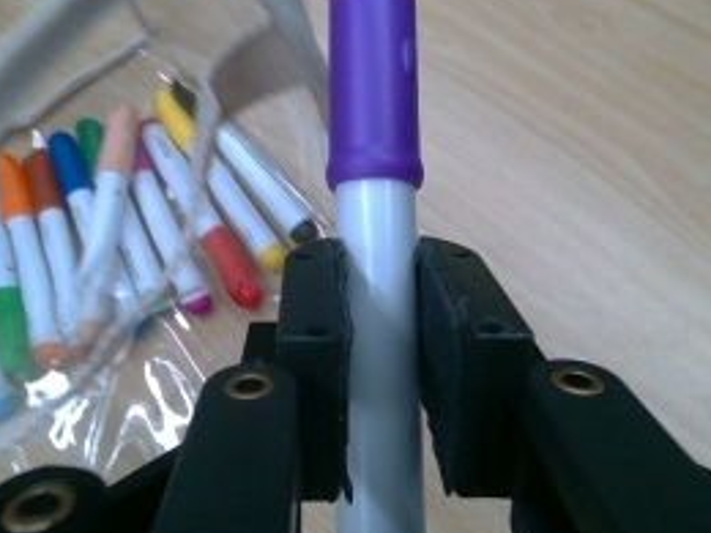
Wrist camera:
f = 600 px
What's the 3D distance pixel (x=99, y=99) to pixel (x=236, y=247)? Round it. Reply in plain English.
distance from pixel (x=99, y=99) to pixel (x=236, y=247) is roughly 15 centimeters
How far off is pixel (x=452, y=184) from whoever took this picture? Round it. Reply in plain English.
Pixel (x=452, y=184) is at a depth of 33 centimeters.
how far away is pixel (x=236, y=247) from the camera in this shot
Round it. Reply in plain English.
From the lens, pixel (x=236, y=247) is about 30 centimeters away.
